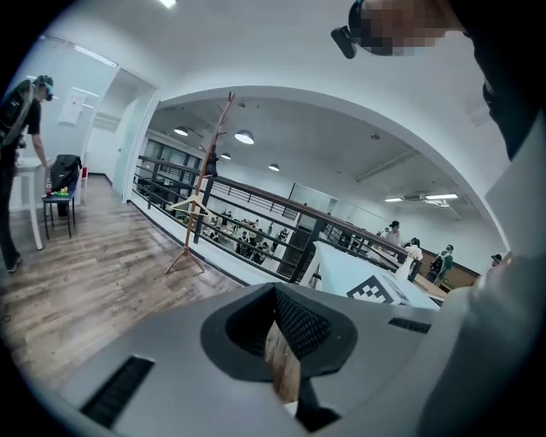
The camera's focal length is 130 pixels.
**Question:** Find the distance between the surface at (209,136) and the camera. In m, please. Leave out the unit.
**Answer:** 4.60

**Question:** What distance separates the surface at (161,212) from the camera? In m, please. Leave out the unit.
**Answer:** 1.79

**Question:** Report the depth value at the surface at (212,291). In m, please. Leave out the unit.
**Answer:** 1.03

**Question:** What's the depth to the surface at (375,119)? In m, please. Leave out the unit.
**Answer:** 0.89

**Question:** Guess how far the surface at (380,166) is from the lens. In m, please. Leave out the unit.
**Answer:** 3.59

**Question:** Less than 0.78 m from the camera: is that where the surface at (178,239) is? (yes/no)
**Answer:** No.

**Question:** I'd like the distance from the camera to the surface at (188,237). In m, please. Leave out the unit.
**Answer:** 1.09

